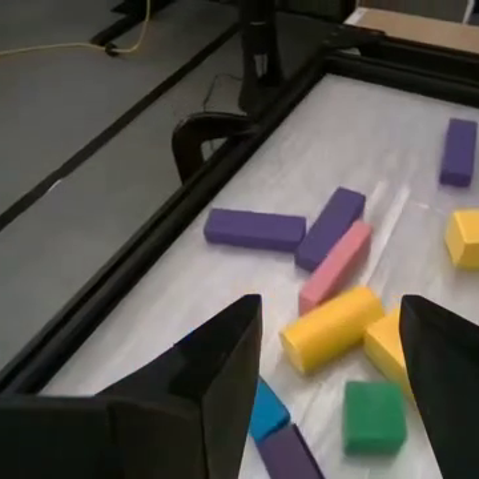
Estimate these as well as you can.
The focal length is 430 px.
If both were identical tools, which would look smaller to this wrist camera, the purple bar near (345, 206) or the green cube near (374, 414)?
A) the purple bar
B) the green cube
A
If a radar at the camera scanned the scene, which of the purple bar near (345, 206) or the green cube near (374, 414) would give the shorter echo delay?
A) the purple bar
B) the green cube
B
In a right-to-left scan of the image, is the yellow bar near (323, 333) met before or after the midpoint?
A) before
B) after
A
